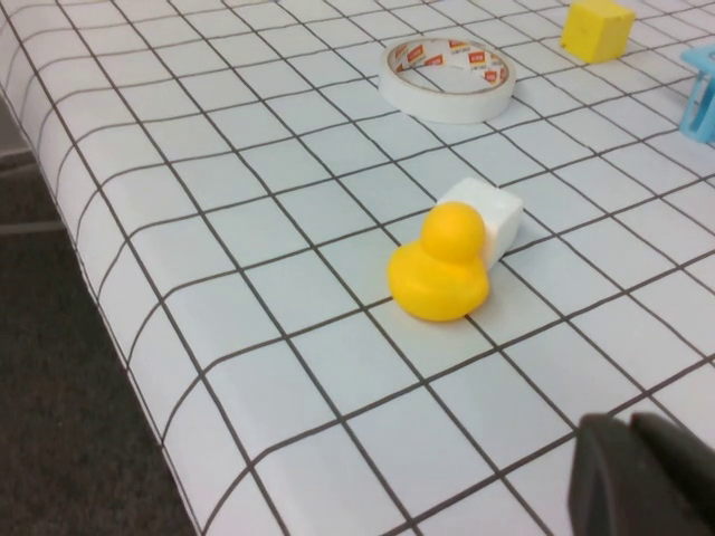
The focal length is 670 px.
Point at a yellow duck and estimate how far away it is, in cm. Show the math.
Pixel: (438, 281)
Endpoints: (432, 209), (441, 320)
Span in the image = √((441 - 432)² + (320 - 209)²) = 111 px
Physical span ≈ 5.0 cm
Depth = focal length · physical span / span in the image = 670 · 5.0 / 111 = 30.2 cm
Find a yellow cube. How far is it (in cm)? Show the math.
Pixel: (597, 30)
Endpoints: (567, 21), (626, 39)
Span in the image = √((626 - 567)² + (39 - 21)²) = 62 px
Physical span ≈ 4.5 cm
Depth = focal length · physical span / span in the image = 670 · 4.5 / 62 = 48.6 cm
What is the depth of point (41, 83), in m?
0.420
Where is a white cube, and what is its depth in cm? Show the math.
Pixel: (499, 207)
Endpoints: (462, 180), (511, 243)
Span in the image = √((511 - 462)² + (243 - 180)²) = 80 px
Physical span ≈ 3.9 cm
Depth = focal length · physical span / span in the image = 670 · 3.9 / 80 = 32.7 cm
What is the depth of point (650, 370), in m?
0.291
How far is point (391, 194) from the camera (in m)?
0.364
